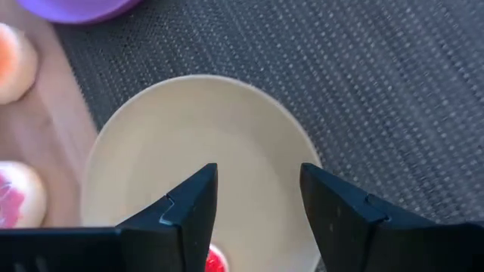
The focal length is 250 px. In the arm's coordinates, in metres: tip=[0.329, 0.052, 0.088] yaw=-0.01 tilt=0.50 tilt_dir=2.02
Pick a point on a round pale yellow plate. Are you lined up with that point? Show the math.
Round pale yellow plate: pixel (200, 120)
Going straight down, the gripper lands at: (279, 169)
Offset right in the image ≈ -0.064 m
Offset up in the image ≈ 0.039 m
Image right, in the arm's axes = (cos(yaw), sin(yaw)) = (cos(-0.01), sin(-0.01)) = (1.000, -0.010)
Image up, in the arm's axes = (-sin(yaw), cos(yaw)) = (0.010, 1.000)
Move = offset right × image right + offset up × image up = -0.064 × (1.000, -0.010) + 0.039 × (0.010, 1.000) = (-0.064, 0.040) m
New position = tip + move = (0.329, 0.052) + (-0.064, 0.040) = (0.265, 0.092) m
Length of the move = √((-0.064)² + 0.040²) = 0.075 m
Lined up (within 0.02 m)? 0.075 ≥ 0.02, so no
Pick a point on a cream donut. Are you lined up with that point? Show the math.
Cream donut: pixel (19, 59)
Going straight down, the gripper lands at: (279, 169)
Offset right in the image ≈ -0.245 m
Offset up in the image ≈ 0.103 m
Image right, in the arm's axes = (cos(yaw), sin(yaw)) = (cos(-0.01), sin(-0.01)) = (1.000, -0.010)
Image up, in the arm's axes = (-sin(yaw), cos(yaw)) = (0.010, 1.000)
Move = offset right × image right + offset up × image up = -0.245 × (1.000, -0.010) + 0.103 × (0.010, 1.000) = (-0.244, 0.105) m
New position = tip + move = (0.329, 0.052) + (-0.244, 0.105) = (0.085, 0.157) m
Length of the move = √((-0.244)² + 0.105²) = 0.266 m
Lined up (within 0.02 m)? 0.266 ≥ 0.02, so no
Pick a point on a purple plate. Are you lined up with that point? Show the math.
Purple plate: pixel (64, 11)
Going straight down, the gripper lands at: (279, 169)
Offset right in the image ≈ -0.205 m
Offset up in the image ≈ 0.150 m
Image right, in the arm's axes = (cos(yaw), sin(yaw)) = (cos(-0.01), sin(-0.01)) = (1.000, -0.010)
Image up, in the arm's axes = (-sin(yaw), cos(yaw)) = (0.010, 1.000)
Move = offset right × image right + offset up × image up = -0.205 × (1.000, -0.010) + 0.150 × (0.010, 1.000) = (-0.203, 0.152) m
New position = tip + move = (0.329, 0.052) + (-0.203, 0.152) = (0.126, 0.204) m
Length of the move = √((-0.203)² + 0.152²) = 0.254 m
Lined up (within 0.02 m)? 0.254 ≥ 0.02, so no
